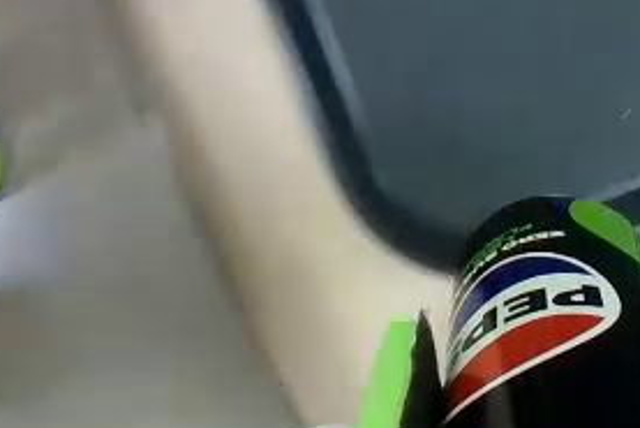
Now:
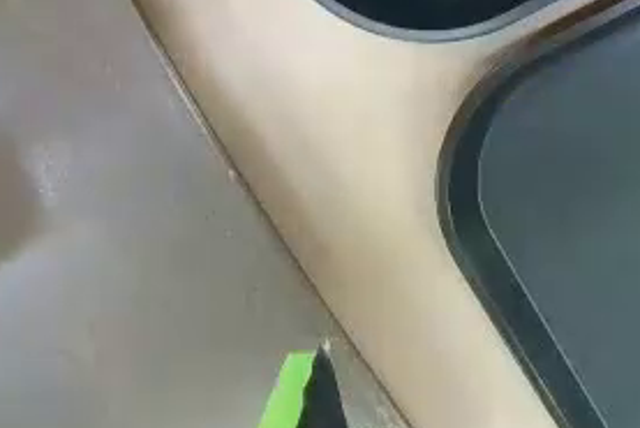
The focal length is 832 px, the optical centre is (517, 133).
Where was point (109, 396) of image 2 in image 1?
out of view
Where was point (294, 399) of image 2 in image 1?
on the gripper
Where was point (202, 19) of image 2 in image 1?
[250, 226]
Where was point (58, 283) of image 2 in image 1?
out of view
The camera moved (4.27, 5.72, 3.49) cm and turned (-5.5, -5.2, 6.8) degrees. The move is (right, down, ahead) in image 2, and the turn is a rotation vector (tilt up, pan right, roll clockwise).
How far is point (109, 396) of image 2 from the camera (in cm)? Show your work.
In image 1: out of view, so can't triangulate
Estimated depth ≈ 33.7 cm
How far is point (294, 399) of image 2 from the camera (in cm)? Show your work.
In image 1: it moves with the camera, so can't triangulate
Estimated depth ≈ 11.9 cm
